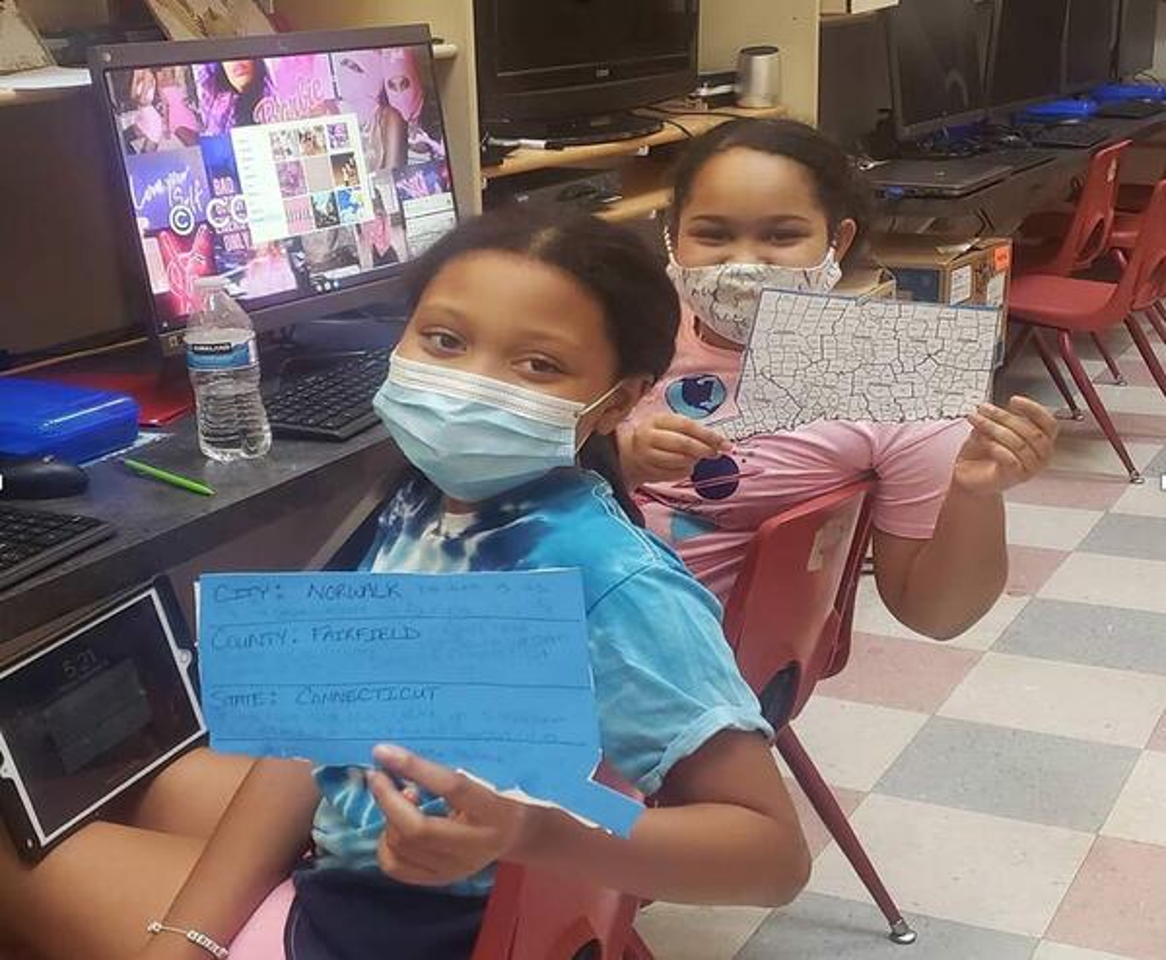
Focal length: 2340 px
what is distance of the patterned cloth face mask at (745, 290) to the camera 228.3 centimetres
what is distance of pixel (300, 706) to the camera 161.6 centimetres
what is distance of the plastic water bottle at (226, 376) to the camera 228.8 centimetres
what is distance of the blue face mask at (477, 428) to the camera 180.1 centimetres
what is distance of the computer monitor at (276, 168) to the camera 257.2 centimetres
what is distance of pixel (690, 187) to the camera 236.5 centimetres
